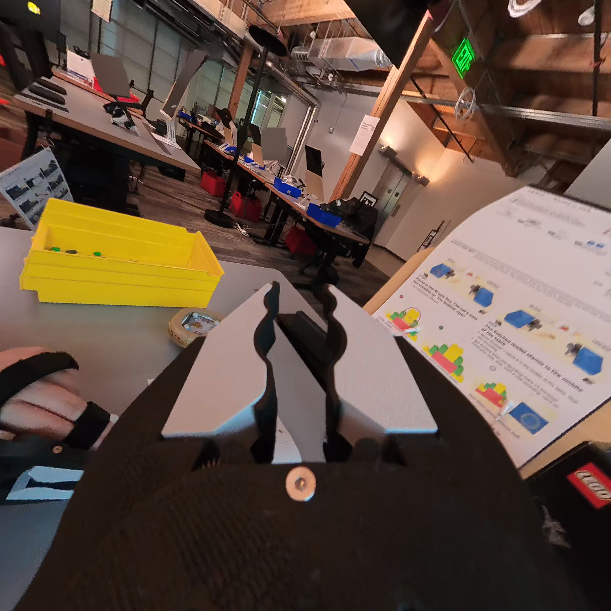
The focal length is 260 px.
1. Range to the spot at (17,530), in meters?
Somewhere near 0.218 meters.
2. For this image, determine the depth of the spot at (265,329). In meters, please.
Maybe 0.100 meters.
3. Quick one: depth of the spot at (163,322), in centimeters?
Estimated at 49.0 centimeters.
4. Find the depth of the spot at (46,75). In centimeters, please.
Close to 292.5 centimeters.
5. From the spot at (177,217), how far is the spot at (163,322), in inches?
The distance is about 112.7 inches.
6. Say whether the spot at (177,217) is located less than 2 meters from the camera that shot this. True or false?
false
